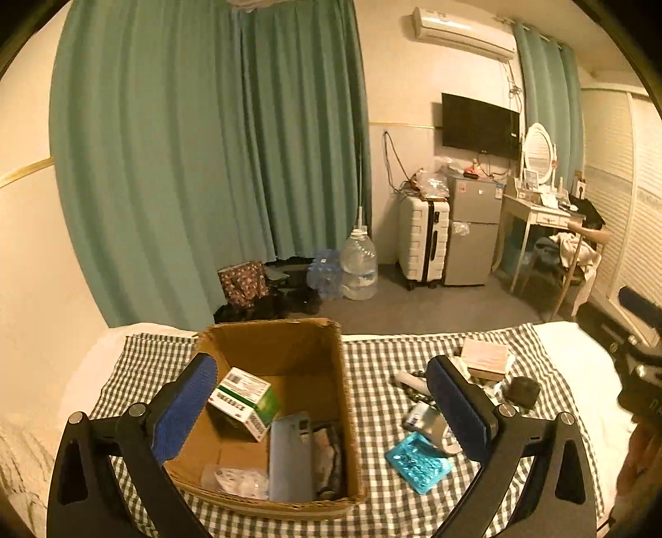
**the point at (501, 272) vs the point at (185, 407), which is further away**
The point at (501, 272).

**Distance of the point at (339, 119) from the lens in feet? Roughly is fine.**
~5ft.

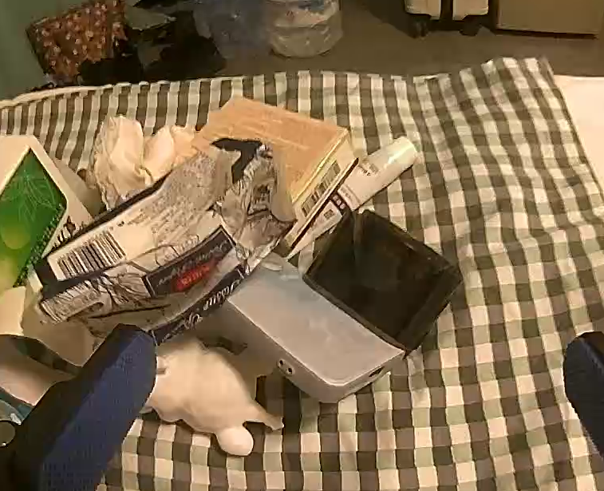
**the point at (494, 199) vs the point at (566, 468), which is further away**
The point at (494, 199).

